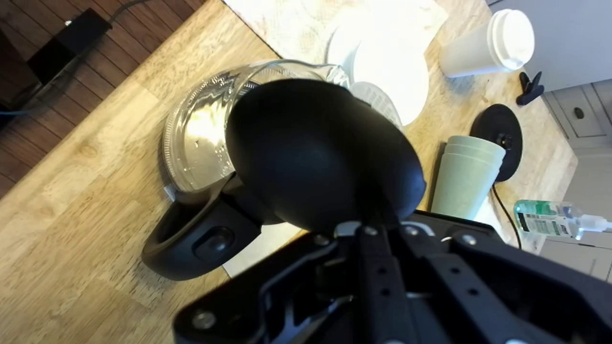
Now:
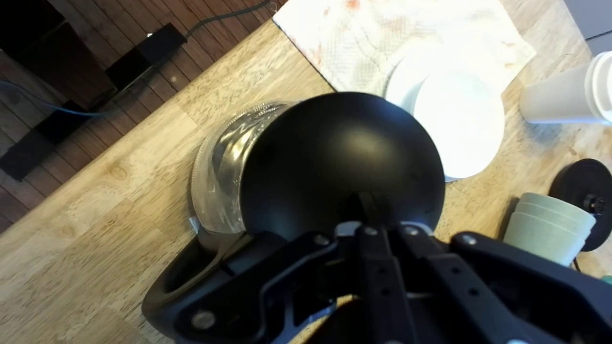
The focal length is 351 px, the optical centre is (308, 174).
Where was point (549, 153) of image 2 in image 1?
[467, 102]
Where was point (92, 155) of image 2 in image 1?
[22, 158]
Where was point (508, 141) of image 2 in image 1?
[433, 95]
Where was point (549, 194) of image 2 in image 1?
[469, 135]
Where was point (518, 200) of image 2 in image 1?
[446, 144]
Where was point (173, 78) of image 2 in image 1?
[100, 68]
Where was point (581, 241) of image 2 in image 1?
[496, 169]
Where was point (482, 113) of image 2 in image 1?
[409, 70]
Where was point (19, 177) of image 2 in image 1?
out of view
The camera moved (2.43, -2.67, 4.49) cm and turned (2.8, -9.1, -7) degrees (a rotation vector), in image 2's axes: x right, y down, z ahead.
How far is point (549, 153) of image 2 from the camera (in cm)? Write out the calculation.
Same point in image 1: (467, 102)
Lens distortion: small
Corrected for the turn = (467, 102) rotated by (-2.8, 9.1, 7) degrees = (546, 139)
Disparity in y = 139 - 153 = -14 px
Pixels from centre = 139 - 174 = -35 px
Depth = (focal length * move down - pixels from centre * move ahead) / disparity = (351 * (-2.67) - (-35) * 4.49) / (-14) = (-937.17 - (-157.15)) / (-14) = -780.02 / (-14) = 55.7 cm
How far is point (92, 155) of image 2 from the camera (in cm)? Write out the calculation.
Same point in image 1: (22, 158)
Lens distortion: small
Corrected for the turn = (22, 158) rotated by (-2.8, 9.1, 7) degrees = (108, 148)
Disparity in x = 108 - 92 = 16 px
Pixels from centre = 108 - 308 = -200 px
Depth = (focal length * move right - pixels from centre * move ahead) / disparity = (351 * 2.43 - (-200) * 4.49) / 16 = (852.93 - (-898)) / 16 = 1750.93 / 16 = 109.4 cm
